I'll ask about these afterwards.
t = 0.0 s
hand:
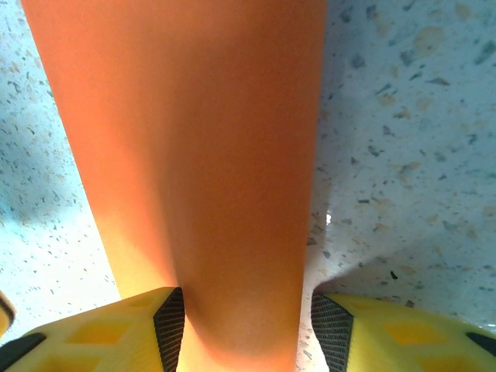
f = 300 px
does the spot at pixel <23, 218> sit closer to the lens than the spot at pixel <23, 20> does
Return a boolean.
false

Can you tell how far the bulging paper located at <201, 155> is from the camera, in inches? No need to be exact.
roughly 3 in

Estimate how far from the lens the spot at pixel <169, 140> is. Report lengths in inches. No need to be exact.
roughly 3 in

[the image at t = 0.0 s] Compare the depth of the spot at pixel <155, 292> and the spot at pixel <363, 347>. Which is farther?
the spot at pixel <155, 292>

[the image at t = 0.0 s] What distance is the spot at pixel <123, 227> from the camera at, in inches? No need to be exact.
roughly 4 in

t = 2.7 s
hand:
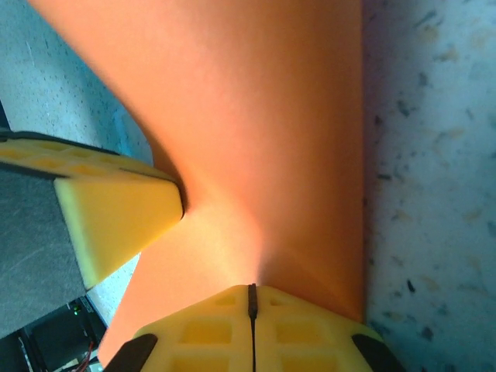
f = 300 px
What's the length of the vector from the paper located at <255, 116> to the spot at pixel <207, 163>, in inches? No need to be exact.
roughly 1 in

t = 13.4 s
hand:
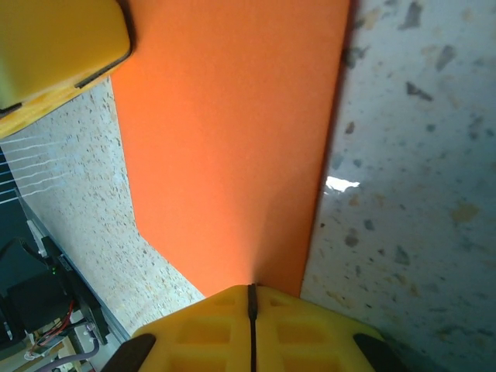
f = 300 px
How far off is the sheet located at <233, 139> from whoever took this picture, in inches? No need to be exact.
roughly 3 in

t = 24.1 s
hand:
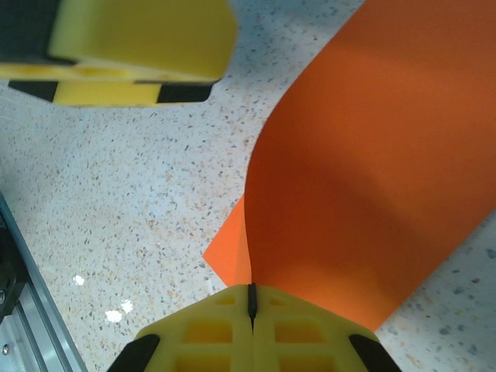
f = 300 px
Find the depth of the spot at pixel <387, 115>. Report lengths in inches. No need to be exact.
roughly 5 in

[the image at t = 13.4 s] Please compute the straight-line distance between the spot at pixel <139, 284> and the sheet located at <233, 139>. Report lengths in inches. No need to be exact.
roughly 6 in

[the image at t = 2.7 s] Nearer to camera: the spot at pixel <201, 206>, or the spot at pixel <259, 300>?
the spot at pixel <259, 300>

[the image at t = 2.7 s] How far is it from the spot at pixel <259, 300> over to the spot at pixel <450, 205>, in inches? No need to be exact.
roughly 2 in

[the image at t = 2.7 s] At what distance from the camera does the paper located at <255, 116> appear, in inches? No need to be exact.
roughly 3 in

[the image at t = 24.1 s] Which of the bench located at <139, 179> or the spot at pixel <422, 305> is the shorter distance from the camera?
the spot at pixel <422, 305>

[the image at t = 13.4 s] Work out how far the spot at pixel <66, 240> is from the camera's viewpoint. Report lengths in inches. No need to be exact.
roughly 14 in

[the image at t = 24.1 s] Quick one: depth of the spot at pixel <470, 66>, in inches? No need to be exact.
roughly 5 in

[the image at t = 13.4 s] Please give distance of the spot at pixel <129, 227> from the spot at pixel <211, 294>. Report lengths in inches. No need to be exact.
roughly 3 in

